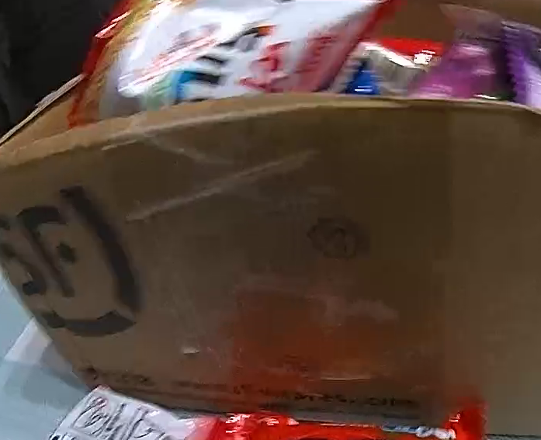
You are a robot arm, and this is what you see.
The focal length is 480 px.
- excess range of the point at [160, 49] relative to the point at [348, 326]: 2.2 centimeters.
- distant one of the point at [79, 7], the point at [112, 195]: The point at [79, 7].
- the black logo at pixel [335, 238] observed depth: 10.1 centimeters.
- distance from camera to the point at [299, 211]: 9.9 centimeters.
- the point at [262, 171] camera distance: 9.5 centimeters.
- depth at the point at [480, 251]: 9.2 centimeters.
